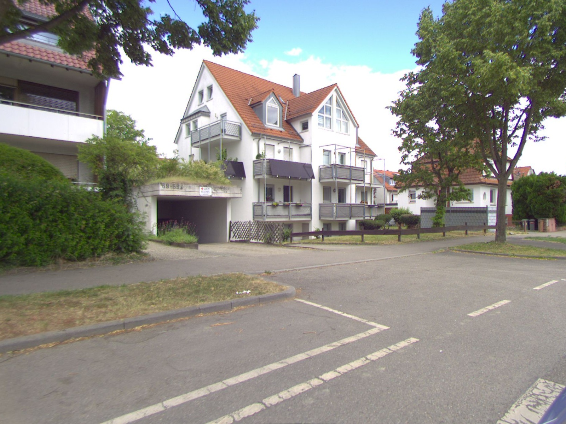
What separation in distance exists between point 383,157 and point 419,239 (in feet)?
53.7

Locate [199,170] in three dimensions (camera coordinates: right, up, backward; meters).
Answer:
(-4.01, 1.93, -17.20)

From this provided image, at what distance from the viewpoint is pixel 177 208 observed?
2255 centimetres

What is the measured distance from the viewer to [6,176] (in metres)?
7.14

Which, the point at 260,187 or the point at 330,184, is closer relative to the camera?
the point at 260,187

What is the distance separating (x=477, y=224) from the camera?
909 inches

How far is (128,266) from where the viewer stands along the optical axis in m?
8.03

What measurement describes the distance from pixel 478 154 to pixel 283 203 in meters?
11.9

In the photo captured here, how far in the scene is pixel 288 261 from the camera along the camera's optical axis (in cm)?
977

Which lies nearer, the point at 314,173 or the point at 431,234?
the point at 431,234

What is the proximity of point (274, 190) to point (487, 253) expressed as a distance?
15.1m

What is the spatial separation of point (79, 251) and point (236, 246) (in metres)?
7.13

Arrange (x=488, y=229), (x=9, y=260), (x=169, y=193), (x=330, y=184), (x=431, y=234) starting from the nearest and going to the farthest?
(x=9, y=260) → (x=169, y=193) → (x=431, y=234) → (x=488, y=229) → (x=330, y=184)

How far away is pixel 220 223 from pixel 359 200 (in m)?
16.1

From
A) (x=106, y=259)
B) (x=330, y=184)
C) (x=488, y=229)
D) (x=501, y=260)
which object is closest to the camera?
(x=106, y=259)

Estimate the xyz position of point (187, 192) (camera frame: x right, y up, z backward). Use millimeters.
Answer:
(-4168, 814, -15645)

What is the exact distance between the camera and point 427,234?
690 inches

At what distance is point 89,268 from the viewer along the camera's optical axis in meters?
7.69

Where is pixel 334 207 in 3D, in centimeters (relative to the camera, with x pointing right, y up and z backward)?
(402, 31, -2702)

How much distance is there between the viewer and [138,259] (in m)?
8.61

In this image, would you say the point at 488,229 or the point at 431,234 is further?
the point at 488,229

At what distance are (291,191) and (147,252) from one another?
1613 centimetres

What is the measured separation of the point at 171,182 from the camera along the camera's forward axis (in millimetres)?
15175
